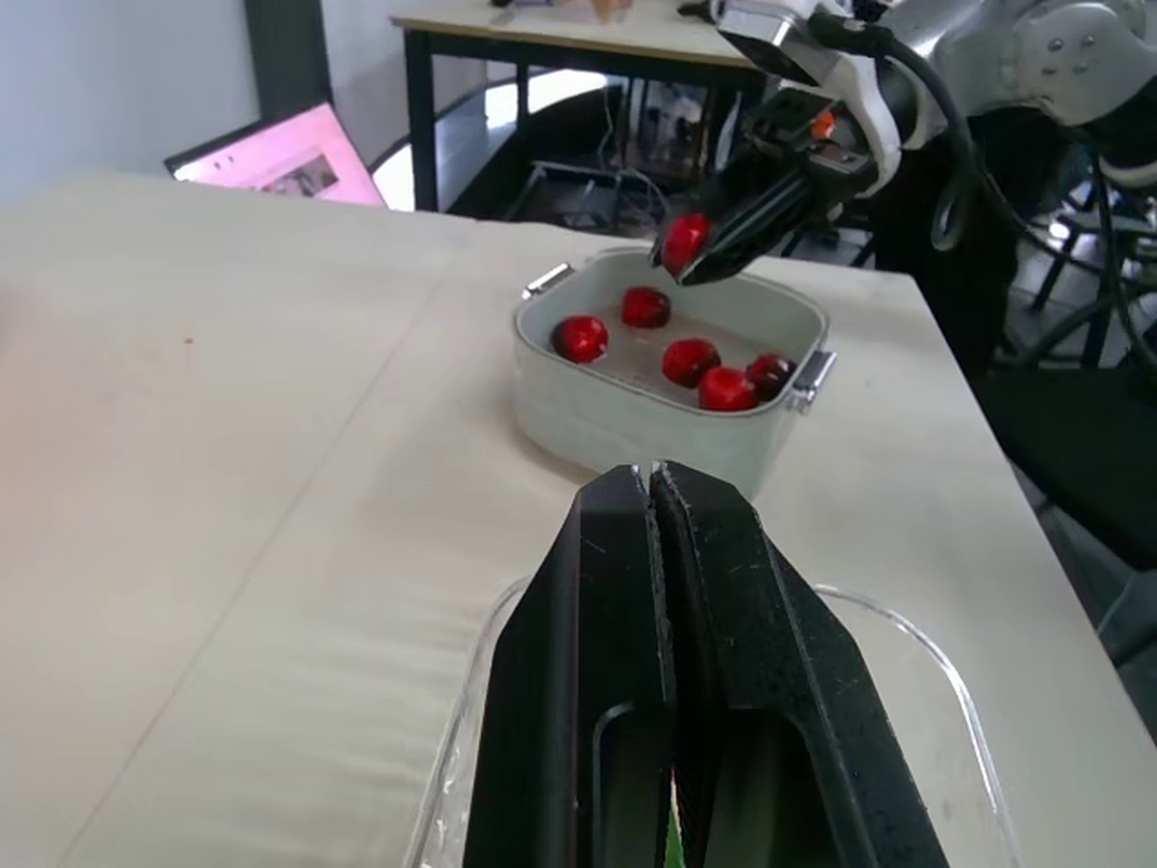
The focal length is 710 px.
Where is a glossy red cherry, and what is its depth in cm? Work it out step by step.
Location: (725, 387)
Opposite edges: (700, 389), (754, 389)
Apparent span = 754 − 700 = 54 px
Physical span ≈ 2.7 cm
Distance from the camera = focal length × physical span ÷ apparent span = 710 × 2.7 ÷ 54 = 35.5 cm
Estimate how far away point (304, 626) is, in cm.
29.8
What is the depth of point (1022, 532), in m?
0.383
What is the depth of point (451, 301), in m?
0.523
